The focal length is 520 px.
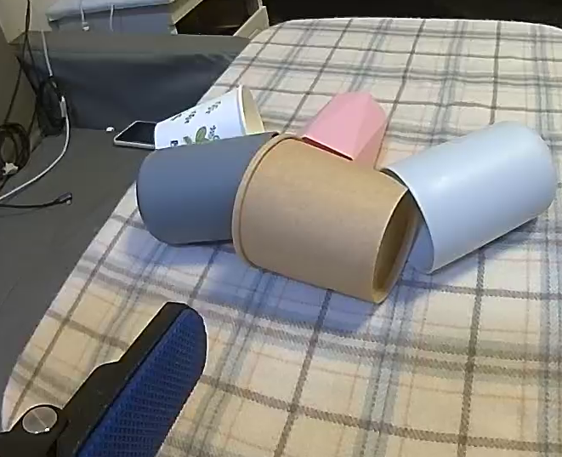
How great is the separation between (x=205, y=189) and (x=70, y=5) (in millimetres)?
1002

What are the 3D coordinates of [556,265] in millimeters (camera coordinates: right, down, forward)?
(171, 27, 298)

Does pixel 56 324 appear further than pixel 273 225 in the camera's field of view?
Yes

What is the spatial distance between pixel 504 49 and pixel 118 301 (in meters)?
0.45

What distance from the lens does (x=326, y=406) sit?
0.28 metres

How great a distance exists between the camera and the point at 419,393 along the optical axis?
0.27 meters

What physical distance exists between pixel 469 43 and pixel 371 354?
0.39 metres

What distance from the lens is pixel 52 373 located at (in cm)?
33.0

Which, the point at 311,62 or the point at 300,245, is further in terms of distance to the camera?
the point at 311,62

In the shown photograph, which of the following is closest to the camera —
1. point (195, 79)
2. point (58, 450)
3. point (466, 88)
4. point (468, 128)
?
point (58, 450)

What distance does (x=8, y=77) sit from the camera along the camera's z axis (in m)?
0.89

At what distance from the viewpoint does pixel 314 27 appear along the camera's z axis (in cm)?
62.1

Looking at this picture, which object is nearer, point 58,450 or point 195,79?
point 58,450

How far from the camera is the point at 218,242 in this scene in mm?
386

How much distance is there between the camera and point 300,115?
0.48 meters

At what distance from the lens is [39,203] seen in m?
0.83

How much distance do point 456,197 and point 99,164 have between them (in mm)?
721

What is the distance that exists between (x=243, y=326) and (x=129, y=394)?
0.24 meters

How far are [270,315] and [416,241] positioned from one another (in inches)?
4.01

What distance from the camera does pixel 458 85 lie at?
0.47 metres

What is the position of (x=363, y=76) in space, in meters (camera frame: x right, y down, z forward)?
(0.081, -0.154, 0.513)

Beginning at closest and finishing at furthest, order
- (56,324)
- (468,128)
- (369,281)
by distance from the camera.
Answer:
1. (369,281)
2. (56,324)
3. (468,128)

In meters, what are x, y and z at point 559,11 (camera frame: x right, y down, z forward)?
(0.883, -0.705, 1.424)
